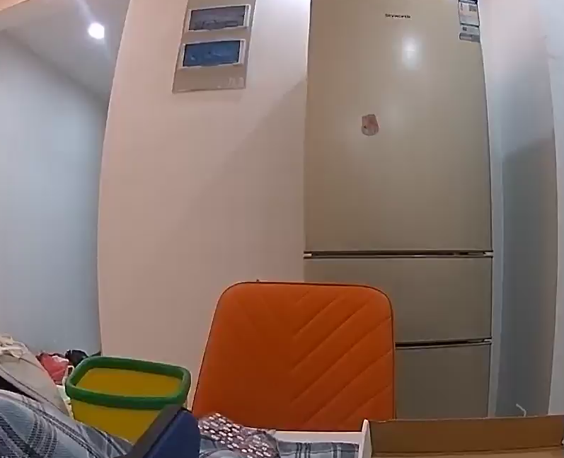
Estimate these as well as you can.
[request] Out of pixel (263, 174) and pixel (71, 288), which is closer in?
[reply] pixel (263, 174)
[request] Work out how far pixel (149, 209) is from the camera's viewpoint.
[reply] 1.78 metres
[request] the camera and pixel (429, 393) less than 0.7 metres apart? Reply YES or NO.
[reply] NO
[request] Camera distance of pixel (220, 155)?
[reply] 1.76 metres
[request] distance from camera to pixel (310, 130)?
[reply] 1.19 metres
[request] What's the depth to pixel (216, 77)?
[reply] 1.78 metres
